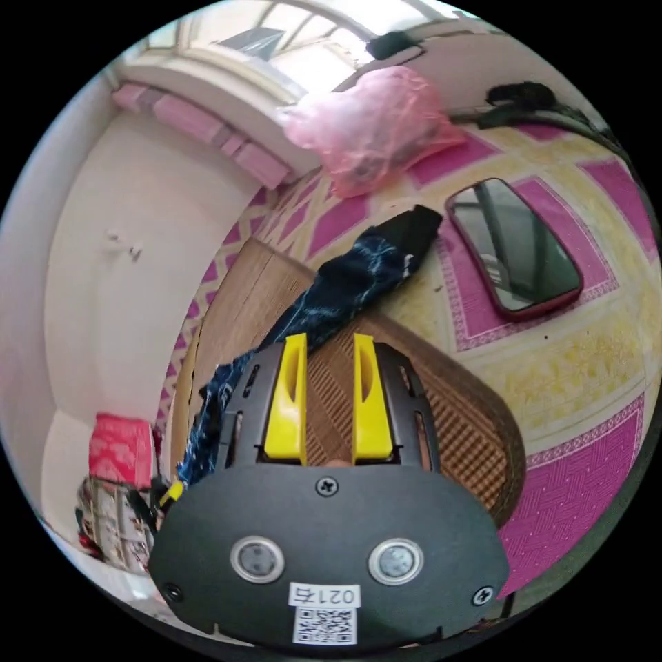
Query: How much extra depth does point (177,313) have over point (338,183)? Measure in m.
Result: 1.11
Query: How much extra depth does point (208,292) have over point (380,185)? Measure in m.
Result: 1.23
Query: From this vantage point, how far off is point (167,347)? Measure in m.
Result: 1.63
Query: Distance between point (380,185) and point (208,292) please
Measure in m.
Result: 1.80
